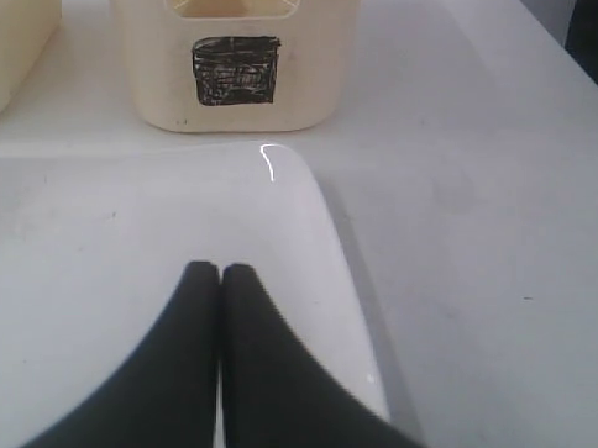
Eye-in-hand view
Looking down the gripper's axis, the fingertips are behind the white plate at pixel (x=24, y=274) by 20 cm.
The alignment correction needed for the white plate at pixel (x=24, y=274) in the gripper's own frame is 11 cm left and 12 cm down.
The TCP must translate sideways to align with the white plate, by 11 cm left.
